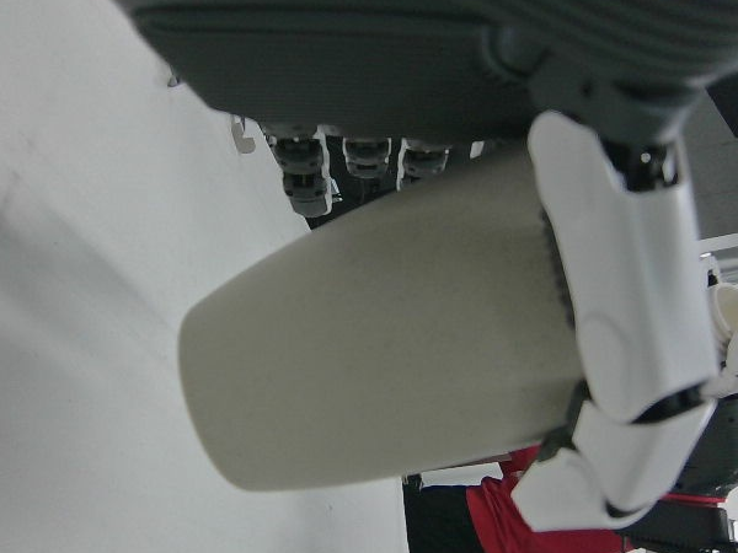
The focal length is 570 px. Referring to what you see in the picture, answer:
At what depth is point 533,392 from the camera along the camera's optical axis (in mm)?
106

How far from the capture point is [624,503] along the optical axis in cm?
9.1

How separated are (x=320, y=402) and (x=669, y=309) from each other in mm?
71

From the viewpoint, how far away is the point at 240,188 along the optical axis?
594 mm

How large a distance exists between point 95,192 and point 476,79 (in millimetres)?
305

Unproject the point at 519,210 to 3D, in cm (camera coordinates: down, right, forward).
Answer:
(-1.2, 2.8, 10.6)

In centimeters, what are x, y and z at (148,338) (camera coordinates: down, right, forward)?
(3.8, -13.5, 34.6)

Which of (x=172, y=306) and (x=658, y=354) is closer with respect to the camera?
(x=658, y=354)

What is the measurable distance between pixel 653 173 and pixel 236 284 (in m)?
0.093

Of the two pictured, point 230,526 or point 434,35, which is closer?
point 434,35

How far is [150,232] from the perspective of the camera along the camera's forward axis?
1.254 feet

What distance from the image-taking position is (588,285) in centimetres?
8.1

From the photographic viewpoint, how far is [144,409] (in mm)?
323

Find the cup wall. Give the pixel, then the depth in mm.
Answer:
(389,355), 113 mm

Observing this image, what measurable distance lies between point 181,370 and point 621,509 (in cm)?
9.8

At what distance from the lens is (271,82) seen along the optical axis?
8.6cm

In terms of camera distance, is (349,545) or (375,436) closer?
(375,436)

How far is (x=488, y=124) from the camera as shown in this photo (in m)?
0.096
